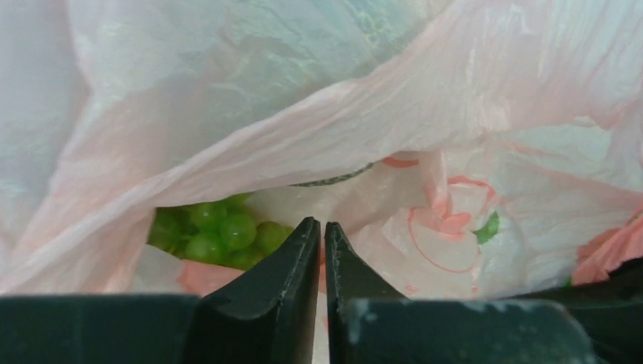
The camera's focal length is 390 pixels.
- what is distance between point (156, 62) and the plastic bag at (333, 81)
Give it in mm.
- about 56 mm
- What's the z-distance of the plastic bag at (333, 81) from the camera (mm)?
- about 131 mm
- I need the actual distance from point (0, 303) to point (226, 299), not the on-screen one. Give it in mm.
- about 42 mm
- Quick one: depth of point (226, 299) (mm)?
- about 73 mm
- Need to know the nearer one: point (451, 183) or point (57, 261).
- point (57, 261)
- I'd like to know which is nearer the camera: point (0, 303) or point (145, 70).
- point (0, 303)
